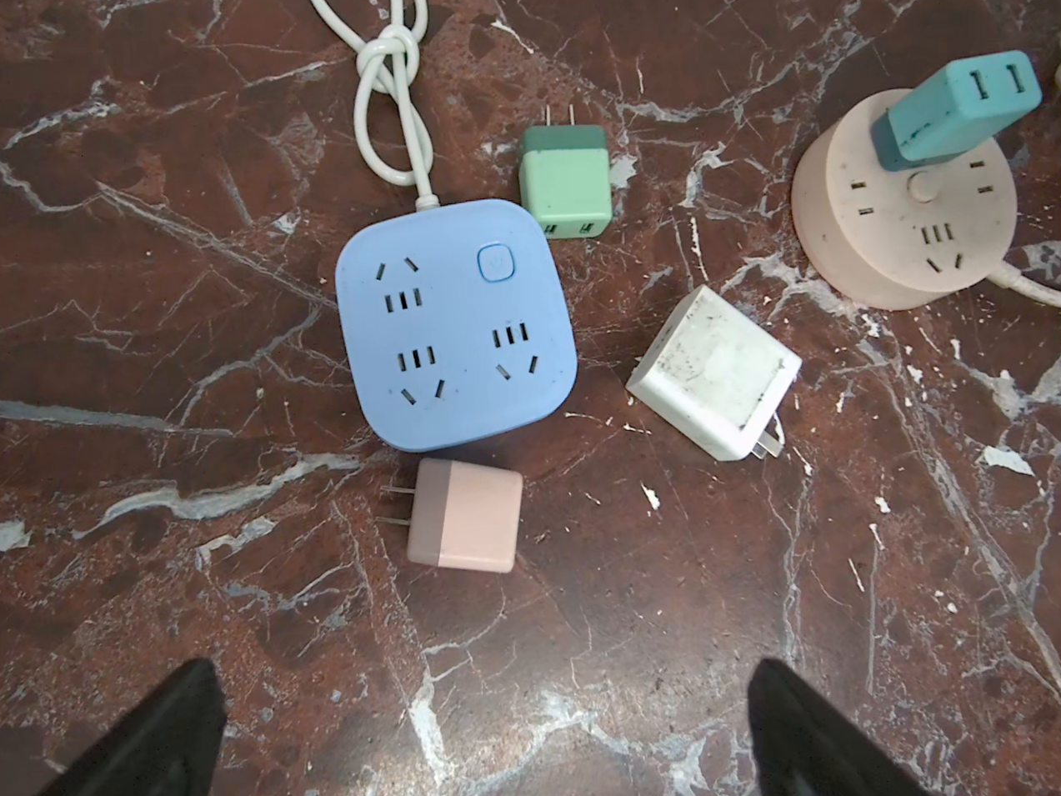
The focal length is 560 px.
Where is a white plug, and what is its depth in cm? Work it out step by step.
Location: (711, 372)
Edge pixels: (658, 333), (771, 418)
Size in pixels = sqrt((771 - 658)**2 + (418 - 333)**2) = 141 px
Physical size ~ 6.1 cm
Distance = focal length * physical size / size in pixels = 560 * 6.1 / 141 = 24.2 cm
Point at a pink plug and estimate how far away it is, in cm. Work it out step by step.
Location: (465, 516)
Edge pixels: (411, 509), (518, 523)
Size in pixels = sqrt((518 - 411)**2 + (523 - 509)**2) = 108 px
Physical size ~ 4.6 cm
Distance = focal length * physical size / size in pixels = 560 * 4.6 / 108 = 23.9 cm
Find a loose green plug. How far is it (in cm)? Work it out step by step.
Location: (563, 184)
Edge pixels: (519, 184), (609, 178)
Size in pixels = sqrt((609 - 519)**2 + (184 - 178)**2) = 90 px
Physical size ~ 4.4 cm
Distance = focal length * physical size / size in pixels = 560 * 4.4 / 90 = 27.4 cm
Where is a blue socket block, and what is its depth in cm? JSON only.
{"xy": [454, 328], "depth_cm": 24.6}
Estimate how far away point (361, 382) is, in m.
0.24
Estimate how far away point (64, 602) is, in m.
0.24
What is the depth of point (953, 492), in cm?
28.5
